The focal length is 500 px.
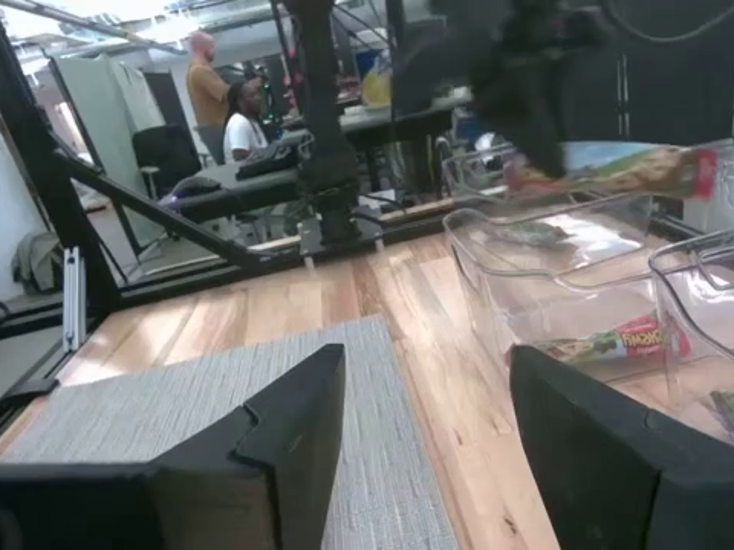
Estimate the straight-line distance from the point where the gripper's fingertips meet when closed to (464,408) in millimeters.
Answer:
283

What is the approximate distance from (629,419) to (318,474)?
0.05 metres

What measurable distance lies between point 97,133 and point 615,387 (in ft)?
13.63

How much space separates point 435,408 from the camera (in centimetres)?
38.0

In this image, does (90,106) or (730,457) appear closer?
(730,457)

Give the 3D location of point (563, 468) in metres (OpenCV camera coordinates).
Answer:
(0.033, 0.032, 0.080)

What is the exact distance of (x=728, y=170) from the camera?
1.456 ft

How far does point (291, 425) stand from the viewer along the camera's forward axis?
6.8cm

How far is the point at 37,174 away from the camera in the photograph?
669 mm

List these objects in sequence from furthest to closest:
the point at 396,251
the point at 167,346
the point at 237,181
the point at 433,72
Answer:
the point at 237,181 > the point at 396,251 > the point at 167,346 > the point at 433,72

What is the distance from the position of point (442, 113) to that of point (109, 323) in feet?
2.77

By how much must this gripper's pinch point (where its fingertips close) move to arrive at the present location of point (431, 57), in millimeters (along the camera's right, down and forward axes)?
(32, -171, 235)

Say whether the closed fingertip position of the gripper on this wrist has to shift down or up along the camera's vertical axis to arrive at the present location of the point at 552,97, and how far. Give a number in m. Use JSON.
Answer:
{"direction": "up", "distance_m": 0.136}

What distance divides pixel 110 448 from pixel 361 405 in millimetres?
222

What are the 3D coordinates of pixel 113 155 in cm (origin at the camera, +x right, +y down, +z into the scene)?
(-198.1, -94.2, 391.7)

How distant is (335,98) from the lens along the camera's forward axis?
63.9cm

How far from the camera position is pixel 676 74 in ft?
11.04

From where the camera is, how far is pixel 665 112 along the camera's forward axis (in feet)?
11.34

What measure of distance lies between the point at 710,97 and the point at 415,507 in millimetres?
4183

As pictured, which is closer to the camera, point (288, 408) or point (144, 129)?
point (288, 408)

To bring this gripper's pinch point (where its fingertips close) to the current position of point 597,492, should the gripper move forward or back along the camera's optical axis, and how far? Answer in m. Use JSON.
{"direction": "back", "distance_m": 0.039}

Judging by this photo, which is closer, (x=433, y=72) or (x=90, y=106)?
(x=433, y=72)

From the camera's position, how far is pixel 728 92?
133.74 inches

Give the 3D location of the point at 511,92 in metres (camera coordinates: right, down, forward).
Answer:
(0.092, -0.115, 0.309)

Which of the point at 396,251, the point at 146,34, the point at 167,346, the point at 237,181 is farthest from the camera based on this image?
the point at 146,34

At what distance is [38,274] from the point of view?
367.2cm

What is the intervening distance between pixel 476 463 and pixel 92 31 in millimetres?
4747
